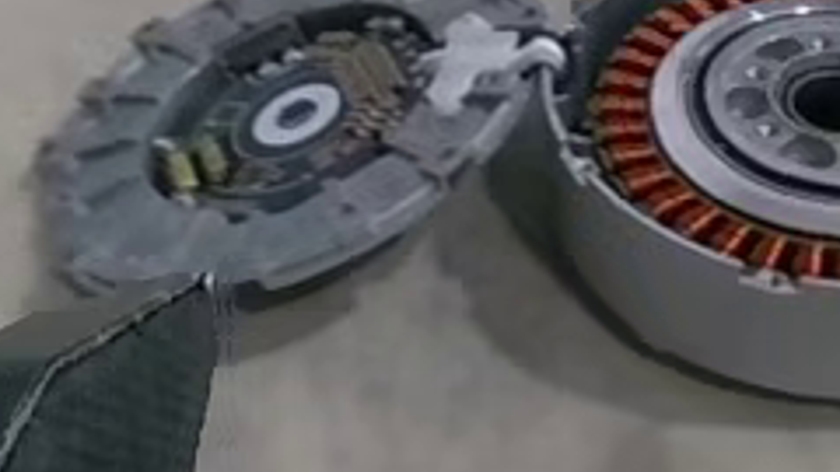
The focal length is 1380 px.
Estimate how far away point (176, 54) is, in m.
0.250
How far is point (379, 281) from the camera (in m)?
0.220
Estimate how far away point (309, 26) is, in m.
0.252
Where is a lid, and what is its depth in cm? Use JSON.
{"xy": [278, 127], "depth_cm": 23.0}
